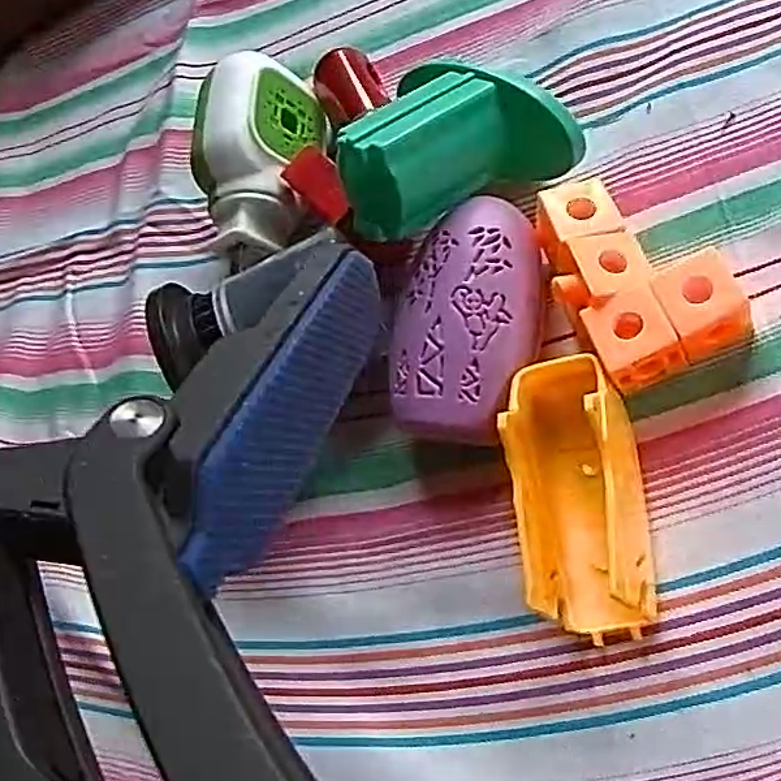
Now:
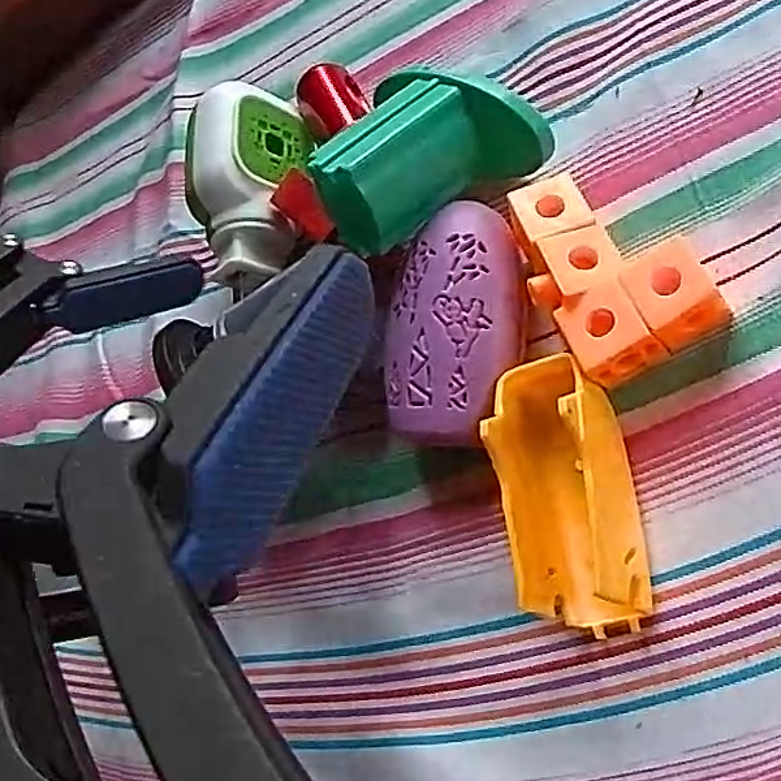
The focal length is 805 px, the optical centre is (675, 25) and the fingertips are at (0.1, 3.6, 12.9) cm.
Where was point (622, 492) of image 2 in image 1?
[633, 499]
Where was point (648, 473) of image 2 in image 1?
[660, 481]
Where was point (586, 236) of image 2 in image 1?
[616, 241]
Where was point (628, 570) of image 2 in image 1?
[638, 576]
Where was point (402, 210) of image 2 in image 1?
[425, 198]
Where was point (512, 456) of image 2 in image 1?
[523, 454]
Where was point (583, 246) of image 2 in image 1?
[613, 250]
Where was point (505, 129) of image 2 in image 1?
[538, 129]
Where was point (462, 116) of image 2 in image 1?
[496, 112]
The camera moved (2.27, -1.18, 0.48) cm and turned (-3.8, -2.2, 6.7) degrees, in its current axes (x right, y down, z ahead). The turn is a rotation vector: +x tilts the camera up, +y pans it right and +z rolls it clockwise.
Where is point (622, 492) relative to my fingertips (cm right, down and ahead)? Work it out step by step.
In image 1: (633, 499)
Lens distortion: too large to triangulate
Depth by eye ≈ 17.4 cm
Right of the camera ≈ -1.3 cm
Down from the camera ≈ 11.5 cm
Offset = (right, down, depth) - fingertips = (-1.3, 11.5, 17.4) - (0.1, 3.6, 12.9) = (-1.4, 7.9, 4.5) cm
Would the fingertips close on that exact spot? no
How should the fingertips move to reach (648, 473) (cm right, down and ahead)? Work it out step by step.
In image 1: (660, 481)
Lens distortion: too large to triangulate
Depth by eye ≈ 18.2 cm
Right of the camera ≈ -0.7 cm
Down from the camera ≈ 11.4 cm
Offset = (right, down, depth) - fingertips = (-0.7, 11.4, 18.2) - (0.1, 3.6, 12.9) = (-0.8, 7.8, 5.3) cm
Would the fingertips close on that exact spot? no
